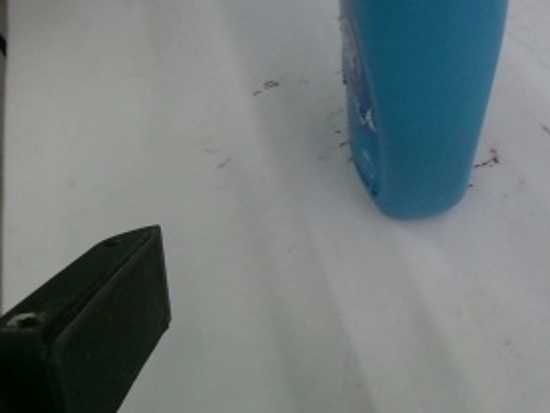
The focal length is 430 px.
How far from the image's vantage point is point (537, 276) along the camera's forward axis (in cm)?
16.3

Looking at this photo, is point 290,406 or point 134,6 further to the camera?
point 134,6

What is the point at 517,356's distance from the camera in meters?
0.150

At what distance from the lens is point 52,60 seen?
317 mm

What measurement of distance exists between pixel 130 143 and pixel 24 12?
0.190m

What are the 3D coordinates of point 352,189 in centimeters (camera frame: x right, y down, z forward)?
(3.8, -0.8, 20.6)

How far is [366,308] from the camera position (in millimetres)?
174

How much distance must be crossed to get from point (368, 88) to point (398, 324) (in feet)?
0.303

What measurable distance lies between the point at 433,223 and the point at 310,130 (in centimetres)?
8.4

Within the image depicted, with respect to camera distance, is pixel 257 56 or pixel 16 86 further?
pixel 16 86

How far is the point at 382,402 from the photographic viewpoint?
15.4cm

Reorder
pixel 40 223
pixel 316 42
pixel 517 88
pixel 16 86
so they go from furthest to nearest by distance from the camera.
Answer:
pixel 16 86 → pixel 316 42 → pixel 40 223 → pixel 517 88

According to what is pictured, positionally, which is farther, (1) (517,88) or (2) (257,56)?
(2) (257,56)

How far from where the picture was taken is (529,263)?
6.58 inches

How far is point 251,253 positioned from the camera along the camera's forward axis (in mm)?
201

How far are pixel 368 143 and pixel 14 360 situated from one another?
13.6 centimetres

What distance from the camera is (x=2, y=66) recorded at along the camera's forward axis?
1555 millimetres

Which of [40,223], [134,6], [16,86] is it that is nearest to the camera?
[40,223]

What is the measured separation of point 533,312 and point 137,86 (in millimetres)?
252

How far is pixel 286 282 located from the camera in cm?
18.9

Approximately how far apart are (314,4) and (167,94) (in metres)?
0.113

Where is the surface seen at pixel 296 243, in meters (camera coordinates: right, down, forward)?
(0.011, 0.017, 0.198)

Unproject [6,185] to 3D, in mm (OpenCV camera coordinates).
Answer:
(-150, -11, 261)
